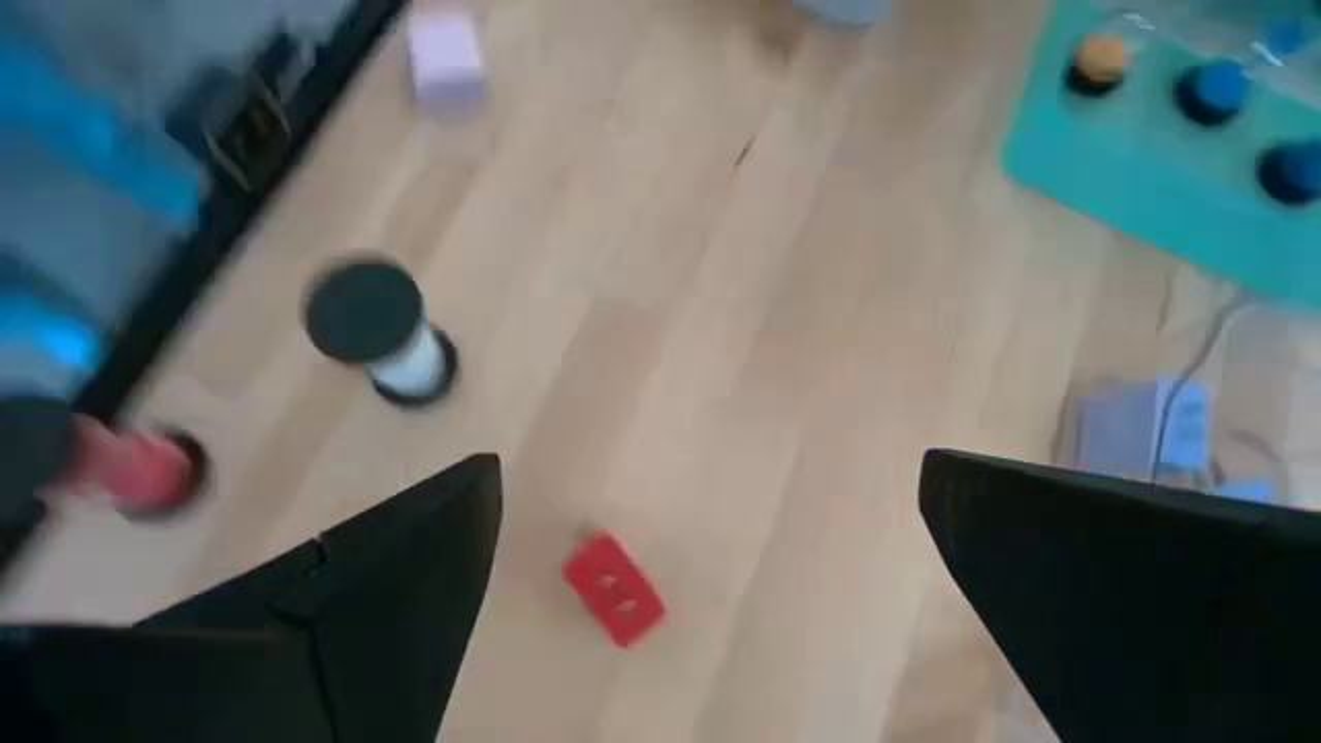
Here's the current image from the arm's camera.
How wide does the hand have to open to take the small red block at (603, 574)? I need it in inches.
1.3 in.
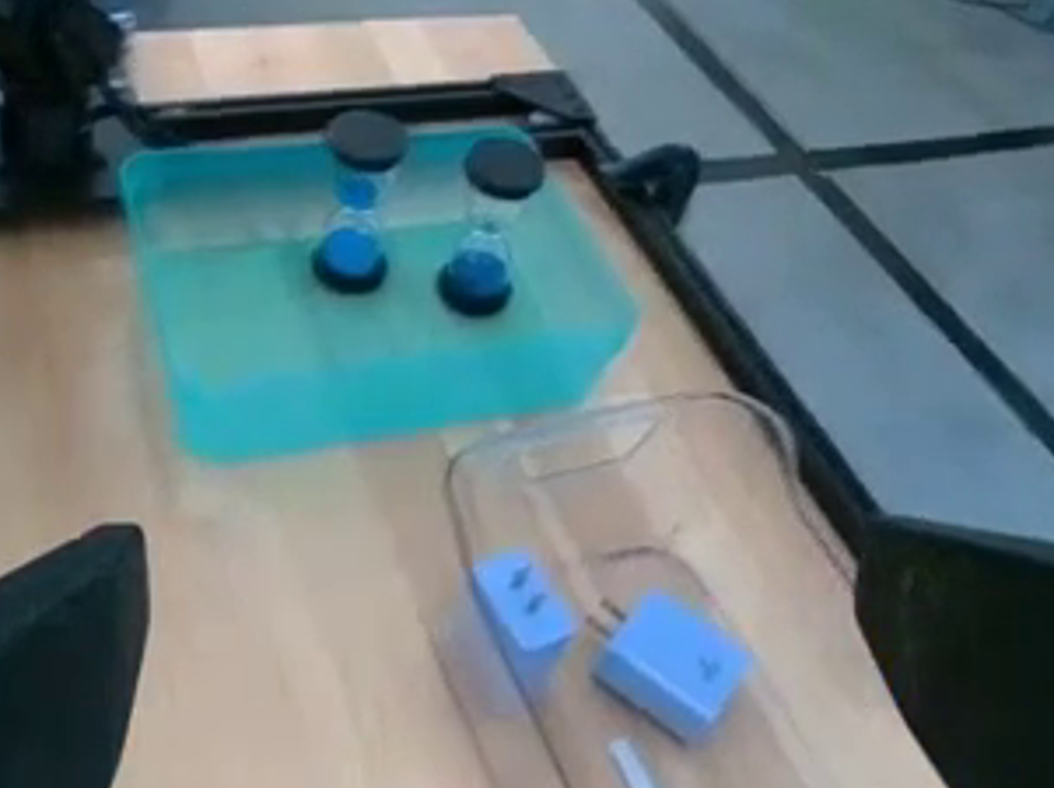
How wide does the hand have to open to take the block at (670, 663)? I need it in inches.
2.2 in.
